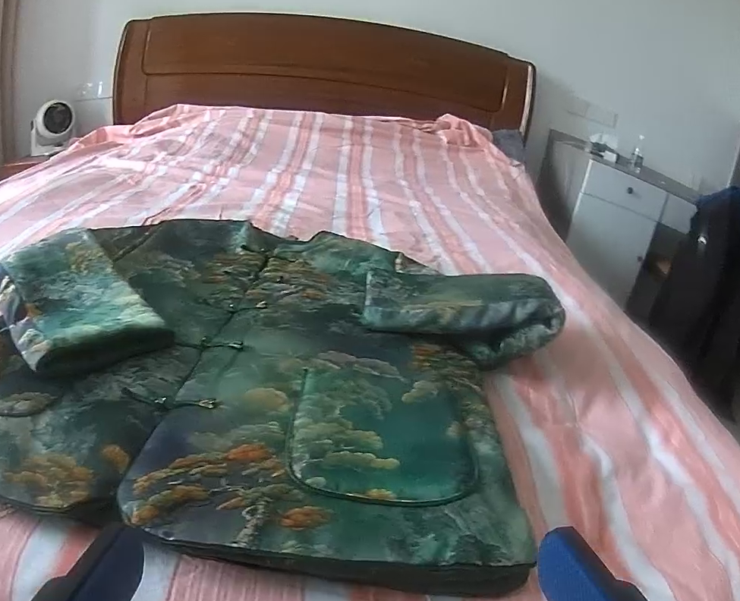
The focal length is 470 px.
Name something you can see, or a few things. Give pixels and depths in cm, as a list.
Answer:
- white dresser [621,206]: 184.8 cm
- wooden headboard [325,69]: 195.3 cm
- small fan [51,126]: 194.9 cm

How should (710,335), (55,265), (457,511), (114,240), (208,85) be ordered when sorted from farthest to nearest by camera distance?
1. (208,85)
2. (710,335)
3. (114,240)
4. (55,265)
5. (457,511)

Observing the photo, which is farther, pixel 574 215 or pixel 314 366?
pixel 574 215

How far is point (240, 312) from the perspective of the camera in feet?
1.622

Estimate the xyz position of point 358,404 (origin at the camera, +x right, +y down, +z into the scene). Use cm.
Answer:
(-0.9, 8.3, 36.7)

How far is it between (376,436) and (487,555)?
0.409 ft

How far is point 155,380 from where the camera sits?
0.368 m

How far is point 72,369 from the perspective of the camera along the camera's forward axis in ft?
1.142

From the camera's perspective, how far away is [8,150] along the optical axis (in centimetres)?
214.1

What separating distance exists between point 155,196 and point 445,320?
2.712 feet

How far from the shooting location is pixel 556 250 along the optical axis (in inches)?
45.95

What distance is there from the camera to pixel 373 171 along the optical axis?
1.539m

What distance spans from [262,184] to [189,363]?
884 millimetres

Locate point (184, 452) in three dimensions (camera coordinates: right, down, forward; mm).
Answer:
(-129, 103, 294)

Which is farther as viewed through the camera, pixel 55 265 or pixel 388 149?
pixel 388 149

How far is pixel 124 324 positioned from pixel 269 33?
1.982 m

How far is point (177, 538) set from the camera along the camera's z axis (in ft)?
0.744

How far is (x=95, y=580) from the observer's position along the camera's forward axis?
0.225 ft
